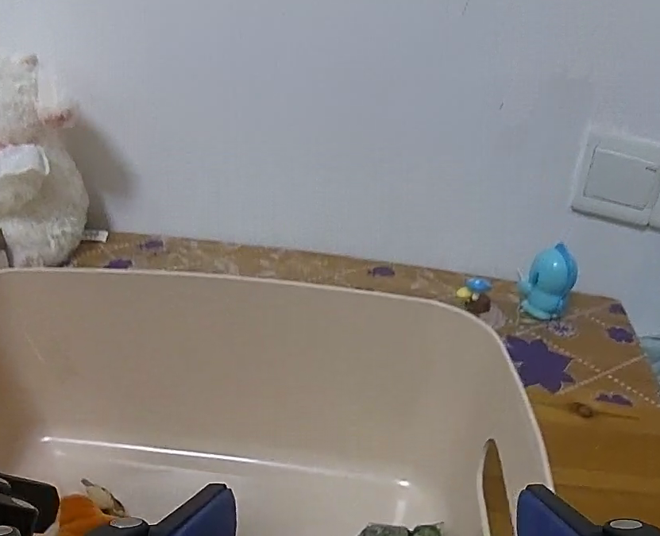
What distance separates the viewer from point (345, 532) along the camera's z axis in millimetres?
297

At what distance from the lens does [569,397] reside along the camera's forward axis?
1.405 ft

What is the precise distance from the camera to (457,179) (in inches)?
22.97

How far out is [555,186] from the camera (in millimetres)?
567

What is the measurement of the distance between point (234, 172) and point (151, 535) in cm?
54.8

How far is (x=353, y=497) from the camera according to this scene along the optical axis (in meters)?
0.319

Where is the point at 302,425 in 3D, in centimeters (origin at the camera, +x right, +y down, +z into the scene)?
(-1.6, 8.9, 33.0)

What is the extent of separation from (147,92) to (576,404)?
0.514 metres

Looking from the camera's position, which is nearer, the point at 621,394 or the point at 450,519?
the point at 450,519

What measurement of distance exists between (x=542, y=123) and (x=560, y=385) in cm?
25.9

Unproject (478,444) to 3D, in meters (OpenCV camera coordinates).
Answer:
(0.071, 0.083, 0.269)

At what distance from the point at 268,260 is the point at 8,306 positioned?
0.327 meters

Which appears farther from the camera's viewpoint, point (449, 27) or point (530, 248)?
point (530, 248)

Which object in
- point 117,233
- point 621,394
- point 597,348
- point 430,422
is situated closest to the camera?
point 430,422

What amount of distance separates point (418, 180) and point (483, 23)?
17.2 cm

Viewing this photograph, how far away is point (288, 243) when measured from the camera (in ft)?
2.114

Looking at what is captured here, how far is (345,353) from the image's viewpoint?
1.022ft

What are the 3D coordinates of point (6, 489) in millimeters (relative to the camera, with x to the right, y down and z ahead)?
(-99, 62, 151)

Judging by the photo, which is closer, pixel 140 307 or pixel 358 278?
pixel 140 307

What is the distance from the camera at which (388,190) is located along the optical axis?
0.601m

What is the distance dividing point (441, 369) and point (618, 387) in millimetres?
236

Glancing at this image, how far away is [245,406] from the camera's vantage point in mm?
330

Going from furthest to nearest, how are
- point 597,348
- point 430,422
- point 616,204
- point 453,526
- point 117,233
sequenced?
point 117,233 → point 616,204 → point 597,348 → point 430,422 → point 453,526
